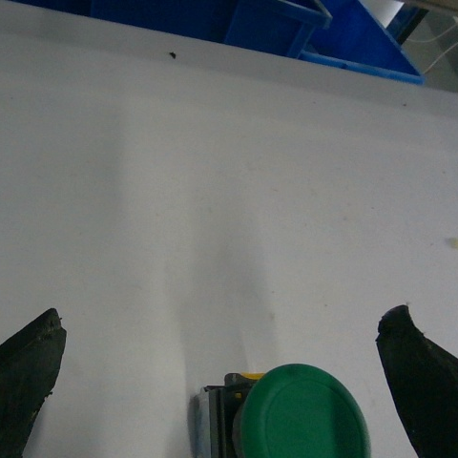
how about the green button at column 300, row 415, up or down from the tool axis in the gripper cam?
=> Down.
How far across, left or right, is the green button at column 300, row 415 from the jaws (mm)? Roughly is fine.
=> 20 mm to the right.
